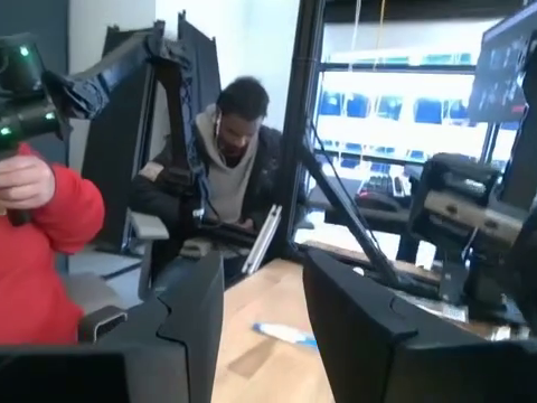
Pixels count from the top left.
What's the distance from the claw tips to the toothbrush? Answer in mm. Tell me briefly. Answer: 406mm away.
